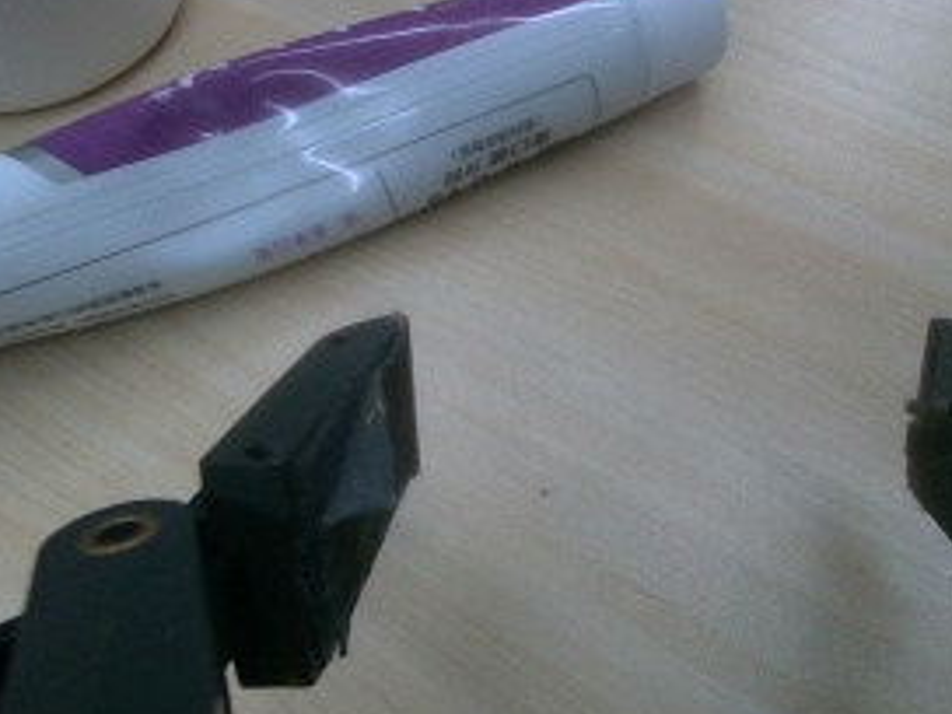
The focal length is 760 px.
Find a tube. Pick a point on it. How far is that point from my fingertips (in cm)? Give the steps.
Where the fingertips would meet: at (653, 355), depth: about 11.2 cm
Tube: at (309, 141), depth: about 13.5 cm
Forward = object depth - fingertip depth = 13.5 - 11.2 = 2.3 cm
Right of the fingertips: about -5.9 cm
Down from the fingertips: about -3.7 cm
Straight-line distance = sqrt(forward^2 + right^2 + down^2) = sqrt(2.3^2 + (-5.9)^2 + (-3.7)^2) = 7.3 cm
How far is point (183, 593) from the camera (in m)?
0.055
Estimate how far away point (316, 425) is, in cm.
6.8
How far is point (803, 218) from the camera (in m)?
0.153
